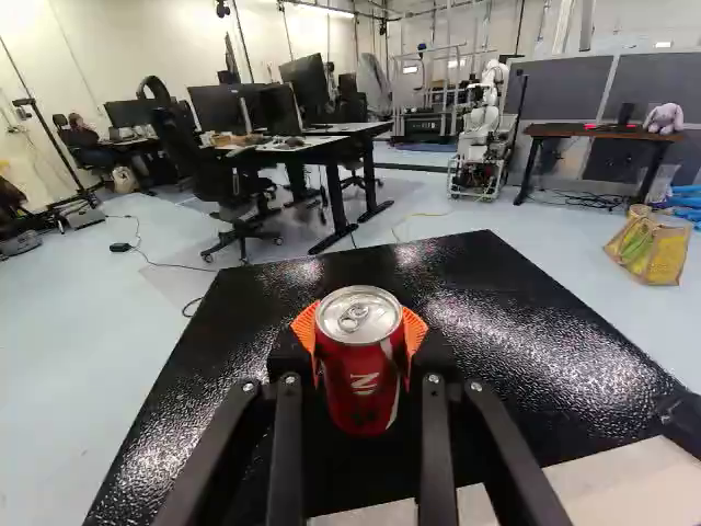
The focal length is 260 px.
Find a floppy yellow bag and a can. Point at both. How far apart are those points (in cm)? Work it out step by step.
Floppy yellow bag: at (648, 247), depth ≈ 146.5 cm
Can: at (358, 322), depth ≈ 15.4 cm
Difference across the image ≈ 166.7 cm
Depth difference = 146.5 - 15.4 = 131.1 cm
Total distance = sqrt(difference across the image^2 + depth difference^2) = sqrt(166.7^2 + 131.1^2) = 212.1 cm
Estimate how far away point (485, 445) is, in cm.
10.9
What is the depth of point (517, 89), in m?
2.48
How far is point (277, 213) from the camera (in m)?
2.93
